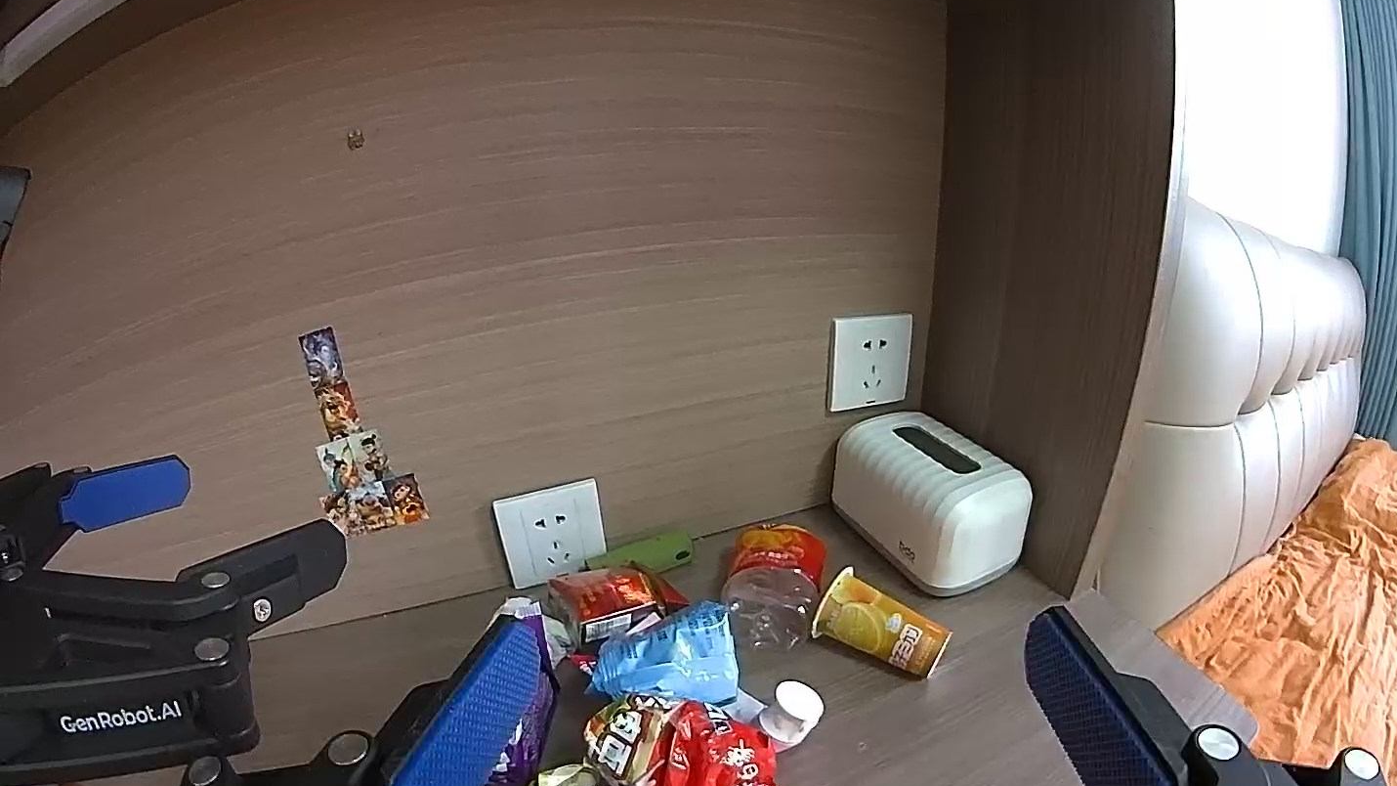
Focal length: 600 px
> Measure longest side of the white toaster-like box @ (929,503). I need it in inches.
7.2 inches
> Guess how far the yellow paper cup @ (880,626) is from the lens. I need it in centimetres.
38.0 centimetres
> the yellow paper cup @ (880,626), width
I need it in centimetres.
4.3 centimetres
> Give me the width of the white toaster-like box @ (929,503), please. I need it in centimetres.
12.1 centimetres
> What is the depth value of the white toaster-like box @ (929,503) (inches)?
17.0 inches
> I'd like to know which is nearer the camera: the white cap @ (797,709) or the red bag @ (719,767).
the red bag
